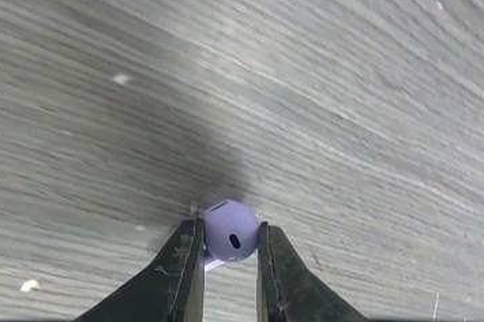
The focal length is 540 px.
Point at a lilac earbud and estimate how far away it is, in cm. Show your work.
Pixel: (231, 224)
Edges: (232, 201), (232, 261)
Apparent span = 261 − 201 = 60 px
Real span ≈ 1.6 cm
Depth = focal length × real span ÷ apparent span = 540 × 1.6 ÷ 60 = 14.4 cm
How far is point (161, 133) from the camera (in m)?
0.14
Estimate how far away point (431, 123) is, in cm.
16.9
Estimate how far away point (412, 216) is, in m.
0.19
